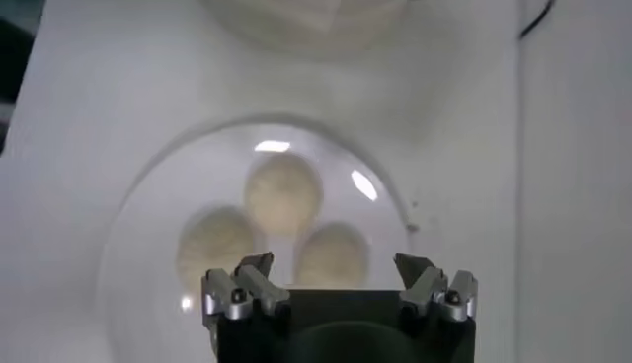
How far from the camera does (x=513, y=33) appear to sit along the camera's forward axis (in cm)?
40.8

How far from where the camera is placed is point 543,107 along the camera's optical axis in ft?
1.325

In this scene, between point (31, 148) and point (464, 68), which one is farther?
point (464, 68)

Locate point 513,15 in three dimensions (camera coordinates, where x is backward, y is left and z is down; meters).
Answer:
(-0.410, -0.247, -0.215)

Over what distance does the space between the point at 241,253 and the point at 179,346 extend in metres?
0.108

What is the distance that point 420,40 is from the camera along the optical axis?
0.388 meters

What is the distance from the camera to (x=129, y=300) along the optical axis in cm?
31.0

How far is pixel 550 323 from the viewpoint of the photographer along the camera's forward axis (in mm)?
378

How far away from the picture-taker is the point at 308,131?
342 millimetres

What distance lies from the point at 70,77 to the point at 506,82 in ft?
1.614

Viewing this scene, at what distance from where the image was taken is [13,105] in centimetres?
31.6

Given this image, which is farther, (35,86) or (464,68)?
(464,68)

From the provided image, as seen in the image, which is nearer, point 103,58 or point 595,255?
point 103,58

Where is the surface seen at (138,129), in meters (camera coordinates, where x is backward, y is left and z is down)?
(-0.332, 0.187, -0.055)

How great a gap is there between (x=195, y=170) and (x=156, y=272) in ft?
0.353

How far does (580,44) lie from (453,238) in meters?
0.303

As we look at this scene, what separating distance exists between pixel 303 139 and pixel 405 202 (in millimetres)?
133

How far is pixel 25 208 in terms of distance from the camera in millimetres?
310

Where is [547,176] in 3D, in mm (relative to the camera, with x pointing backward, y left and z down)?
(-396, -281, -8)

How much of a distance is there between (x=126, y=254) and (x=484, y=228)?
385 mm

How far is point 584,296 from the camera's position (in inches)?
14.59
